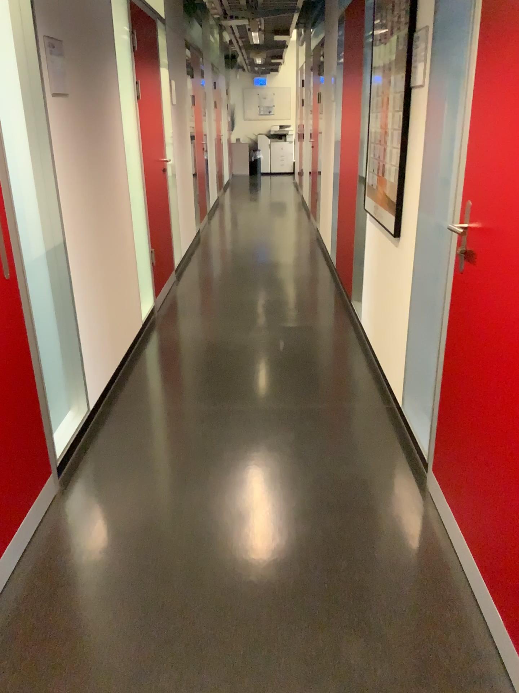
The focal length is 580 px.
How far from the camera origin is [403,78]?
2.51 meters

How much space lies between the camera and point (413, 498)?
88.7 inches

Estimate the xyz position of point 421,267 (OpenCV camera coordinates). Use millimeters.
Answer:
(663, -287, 2340)

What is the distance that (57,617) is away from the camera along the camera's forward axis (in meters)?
1.75

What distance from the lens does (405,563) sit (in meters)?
1.93

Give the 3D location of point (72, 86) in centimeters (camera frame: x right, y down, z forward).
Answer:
(-83, -113, 259)

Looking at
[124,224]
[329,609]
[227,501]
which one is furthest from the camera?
[124,224]

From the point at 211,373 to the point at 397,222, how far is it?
138cm

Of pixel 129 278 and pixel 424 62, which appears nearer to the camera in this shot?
pixel 424 62

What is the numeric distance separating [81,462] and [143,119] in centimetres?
254

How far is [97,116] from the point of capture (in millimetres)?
2967

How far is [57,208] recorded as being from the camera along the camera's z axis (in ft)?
7.89

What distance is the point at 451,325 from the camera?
1.85 m

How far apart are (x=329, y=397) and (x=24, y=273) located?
1.69m

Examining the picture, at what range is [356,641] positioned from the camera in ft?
5.41

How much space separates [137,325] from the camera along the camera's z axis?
12.7 feet

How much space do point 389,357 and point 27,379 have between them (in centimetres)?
178

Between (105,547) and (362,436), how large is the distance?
1264mm

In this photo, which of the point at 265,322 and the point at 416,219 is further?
the point at 265,322

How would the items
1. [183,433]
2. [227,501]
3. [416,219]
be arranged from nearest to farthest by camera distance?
[227,501]
[416,219]
[183,433]

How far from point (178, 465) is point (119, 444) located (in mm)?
353

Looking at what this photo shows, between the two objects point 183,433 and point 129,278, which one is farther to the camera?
point 129,278

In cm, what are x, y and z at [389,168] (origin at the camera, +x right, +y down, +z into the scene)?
(62, -81, 274)
